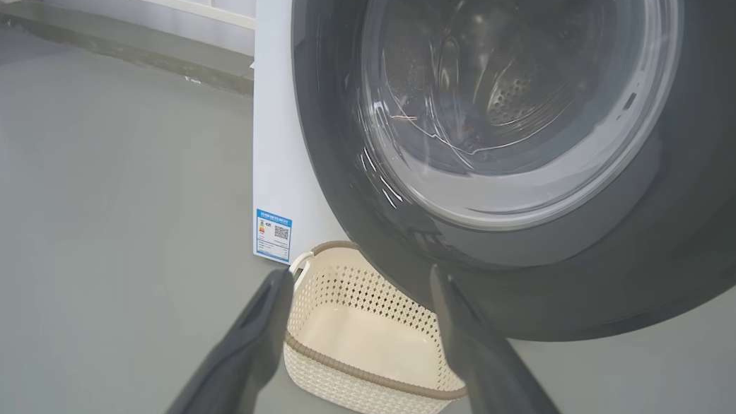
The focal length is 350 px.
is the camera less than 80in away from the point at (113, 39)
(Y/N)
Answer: Y
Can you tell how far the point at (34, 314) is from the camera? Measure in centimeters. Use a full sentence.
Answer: Measured from the camera, the point at (34, 314) is 47.6cm away.
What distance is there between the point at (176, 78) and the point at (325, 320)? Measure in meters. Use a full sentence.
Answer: The point at (176, 78) and the point at (325, 320) sit about 1.022m from each other.
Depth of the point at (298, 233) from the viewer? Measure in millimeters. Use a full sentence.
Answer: Seen from the camera, the point at (298, 233) lies at a depth of 585mm.
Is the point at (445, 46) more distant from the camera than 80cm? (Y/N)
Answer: N
